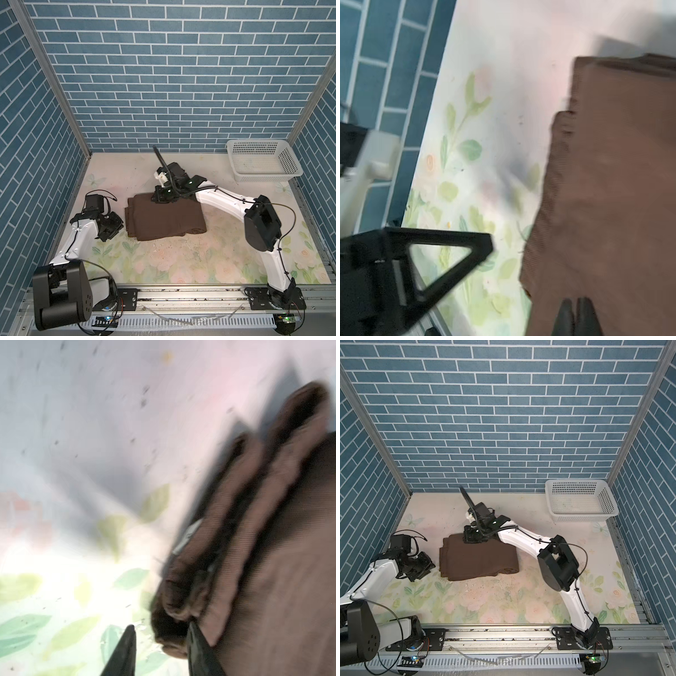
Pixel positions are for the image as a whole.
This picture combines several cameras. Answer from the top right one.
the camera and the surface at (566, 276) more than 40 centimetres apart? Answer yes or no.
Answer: no
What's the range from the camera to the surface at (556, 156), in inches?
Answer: 9.5 inches
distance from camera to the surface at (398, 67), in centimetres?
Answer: 46.5 centimetres
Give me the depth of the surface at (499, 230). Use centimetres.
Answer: 33.9 centimetres
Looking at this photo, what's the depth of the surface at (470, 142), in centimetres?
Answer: 38.2 centimetres
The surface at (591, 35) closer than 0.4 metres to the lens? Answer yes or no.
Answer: yes
